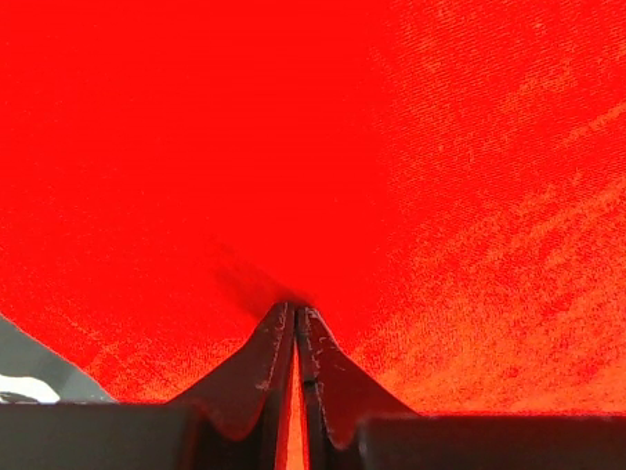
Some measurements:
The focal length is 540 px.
[request] What distance separates the surface at (x=170, y=132) from the surface at (x=125, y=191) in mm? Leave out the unit.
[reply] 21
[request] Estimate the camera's range to the surface at (x=125, y=191). [mm] Leave out the unit.
[reply] 129
[request] Could you tell me how far apart the surface at (x=236, y=6) and the surface at (x=429, y=105) really are in mm? Leave out the unit.
[reply] 44
[request] Guess how far the surface at (x=268, y=190) is from the lens. [mm] Leave out the unit.
[reply] 127
[request] What's the camera's distance to the surface at (x=122, y=133) in mm? Leave out the unit.
[reply] 119
[request] i need the depth for the surface at (x=236, y=6)
[mm] Leave out the unit.
[reply] 103
[request] The surface at (x=541, y=13) to the surface at (x=268, y=190), how far in mm? Leave out the unit.
[reply] 66
[request] Please tell me the depth of the surface at (x=429, y=105) as seen from the camera. [mm] Leave out the unit.
[reply] 114
